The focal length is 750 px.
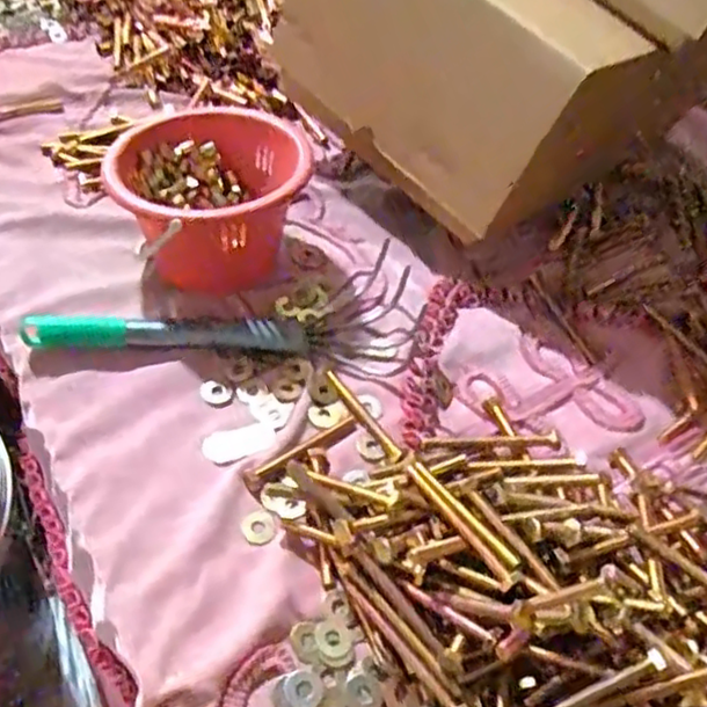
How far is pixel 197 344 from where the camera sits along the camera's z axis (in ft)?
2.086

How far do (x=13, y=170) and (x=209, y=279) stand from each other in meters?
0.271

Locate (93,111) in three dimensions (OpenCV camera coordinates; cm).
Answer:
(-29.9, -27.6, 84.0)

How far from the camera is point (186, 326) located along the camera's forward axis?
63.8cm

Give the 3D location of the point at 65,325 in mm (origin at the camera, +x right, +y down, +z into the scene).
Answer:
(-245, -24, 618)

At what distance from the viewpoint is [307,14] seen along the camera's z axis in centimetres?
78.2

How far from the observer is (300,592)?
50.4 centimetres

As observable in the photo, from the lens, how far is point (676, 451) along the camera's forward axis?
0.638 meters

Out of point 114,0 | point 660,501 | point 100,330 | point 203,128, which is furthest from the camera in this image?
point 114,0

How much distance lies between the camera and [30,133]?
796 mm

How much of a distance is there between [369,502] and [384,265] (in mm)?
261

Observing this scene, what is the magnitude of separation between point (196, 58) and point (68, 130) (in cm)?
17.7

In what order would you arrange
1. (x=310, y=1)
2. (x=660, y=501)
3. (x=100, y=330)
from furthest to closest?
(x=310, y=1) > (x=100, y=330) > (x=660, y=501)

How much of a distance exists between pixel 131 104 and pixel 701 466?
0.694m

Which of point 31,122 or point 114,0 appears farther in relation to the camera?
point 114,0

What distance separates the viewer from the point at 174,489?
1.820 feet

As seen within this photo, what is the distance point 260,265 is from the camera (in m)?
0.679

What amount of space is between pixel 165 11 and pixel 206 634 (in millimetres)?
741

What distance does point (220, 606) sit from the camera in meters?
0.493

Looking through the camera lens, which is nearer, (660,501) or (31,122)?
(660,501)

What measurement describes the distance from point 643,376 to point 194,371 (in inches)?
15.29

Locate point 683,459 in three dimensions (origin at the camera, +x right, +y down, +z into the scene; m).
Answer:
(0.263, 0.086, 0.635)

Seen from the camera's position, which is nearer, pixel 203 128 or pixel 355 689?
pixel 355 689
